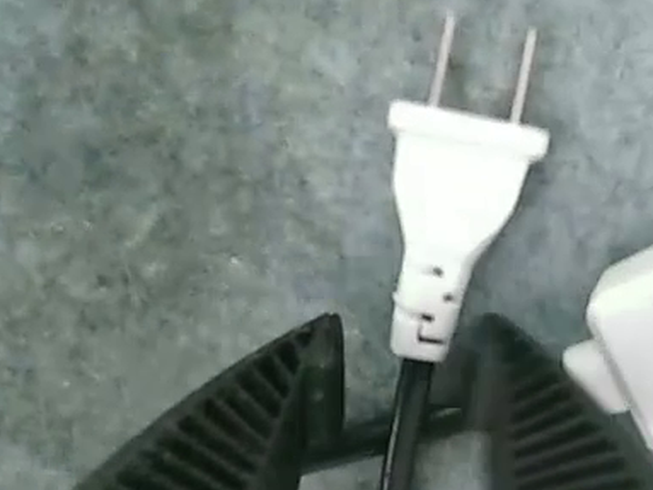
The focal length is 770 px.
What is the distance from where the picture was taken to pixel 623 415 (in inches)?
4.94

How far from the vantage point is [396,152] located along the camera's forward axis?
11.5cm

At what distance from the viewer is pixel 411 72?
0.405ft

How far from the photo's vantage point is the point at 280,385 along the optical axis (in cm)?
11.3

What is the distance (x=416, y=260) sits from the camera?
0.117 m

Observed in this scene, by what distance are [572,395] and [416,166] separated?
4.0 cm

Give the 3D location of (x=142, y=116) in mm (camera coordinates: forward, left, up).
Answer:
(130, 30, 21)

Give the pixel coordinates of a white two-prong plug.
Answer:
(454, 175)

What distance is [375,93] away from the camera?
0.409ft

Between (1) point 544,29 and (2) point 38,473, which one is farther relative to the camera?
(2) point 38,473

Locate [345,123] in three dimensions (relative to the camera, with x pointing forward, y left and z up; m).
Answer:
(0.126, -0.003, 0.020)

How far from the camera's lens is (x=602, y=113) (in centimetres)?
12.0

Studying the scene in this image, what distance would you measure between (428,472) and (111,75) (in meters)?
0.085

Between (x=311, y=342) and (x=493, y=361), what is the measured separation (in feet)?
0.093

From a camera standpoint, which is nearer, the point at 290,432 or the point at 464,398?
the point at 290,432

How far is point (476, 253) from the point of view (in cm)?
11.6

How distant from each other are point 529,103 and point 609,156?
16 millimetres
